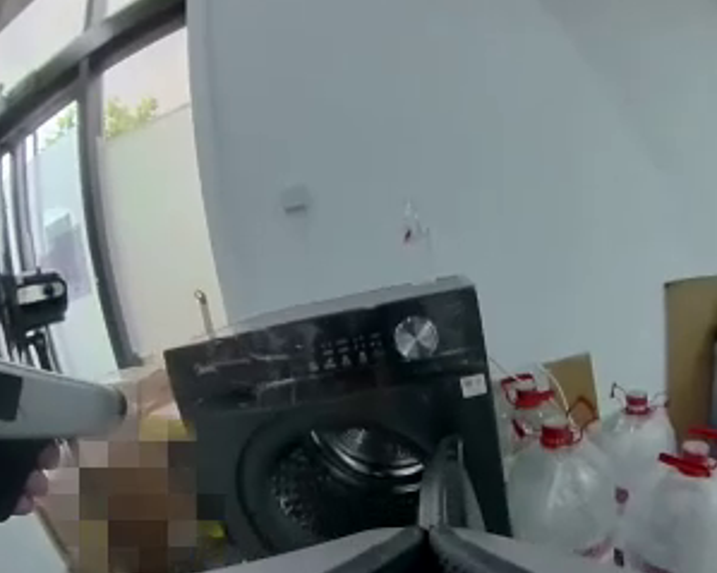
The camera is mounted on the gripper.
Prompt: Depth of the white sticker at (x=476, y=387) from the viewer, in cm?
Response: In this image, the depth of the white sticker at (x=476, y=387) is roughly 55.1 centimeters.

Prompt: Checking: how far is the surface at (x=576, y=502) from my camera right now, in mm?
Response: Along the camera's viewing axis, the surface at (x=576, y=502) is 577 millimeters out.

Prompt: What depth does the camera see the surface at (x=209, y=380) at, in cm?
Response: From where the picture was taken, the surface at (x=209, y=380) is about 66.3 centimeters away.

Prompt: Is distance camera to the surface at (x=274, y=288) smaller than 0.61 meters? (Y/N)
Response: N.

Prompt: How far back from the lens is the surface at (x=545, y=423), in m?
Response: The estimated depth of the surface at (x=545, y=423) from the camera is 0.697 meters.

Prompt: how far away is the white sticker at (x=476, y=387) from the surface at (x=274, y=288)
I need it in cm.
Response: The estimated distance from the white sticker at (x=476, y=387) to the surface at (x=274, y=288) is 107.9 centimeters.

